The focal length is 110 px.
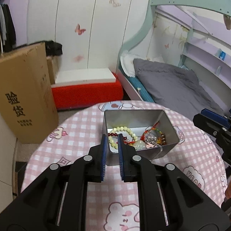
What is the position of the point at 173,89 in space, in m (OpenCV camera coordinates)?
(0.553, -0.242, 0.918)

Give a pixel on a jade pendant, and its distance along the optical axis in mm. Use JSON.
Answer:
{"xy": [138, 144], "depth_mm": 228}

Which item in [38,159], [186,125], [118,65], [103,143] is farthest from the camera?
[118,65]

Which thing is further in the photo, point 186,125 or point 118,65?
point 118,65

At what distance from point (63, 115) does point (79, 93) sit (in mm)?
332

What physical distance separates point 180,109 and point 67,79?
107.2 centimetres

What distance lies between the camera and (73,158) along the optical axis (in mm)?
199

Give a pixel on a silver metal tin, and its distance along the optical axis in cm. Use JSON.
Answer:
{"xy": [169, 124], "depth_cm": 22.4}

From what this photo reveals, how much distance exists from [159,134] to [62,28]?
1259mm

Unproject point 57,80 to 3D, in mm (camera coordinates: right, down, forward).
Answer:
(-582, -344, 952)

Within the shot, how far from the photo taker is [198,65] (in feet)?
4.004

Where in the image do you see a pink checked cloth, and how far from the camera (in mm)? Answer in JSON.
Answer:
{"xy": [75, 135], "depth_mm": 239}

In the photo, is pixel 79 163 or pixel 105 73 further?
pixel 105 73

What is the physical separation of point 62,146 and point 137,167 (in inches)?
7.55

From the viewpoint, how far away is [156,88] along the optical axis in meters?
0.881

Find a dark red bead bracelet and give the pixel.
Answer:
(113, 134)

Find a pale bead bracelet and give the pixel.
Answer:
(125, 129)

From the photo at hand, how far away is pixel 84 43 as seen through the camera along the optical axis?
3.242 ft

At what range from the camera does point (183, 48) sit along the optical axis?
4.303ft

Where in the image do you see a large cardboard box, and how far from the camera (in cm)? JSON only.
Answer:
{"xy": [19, 94], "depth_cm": 48.3}

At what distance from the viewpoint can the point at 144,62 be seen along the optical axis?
3.561ft

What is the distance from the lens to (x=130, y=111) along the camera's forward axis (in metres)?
0.228

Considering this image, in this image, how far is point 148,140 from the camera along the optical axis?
24.7 cm
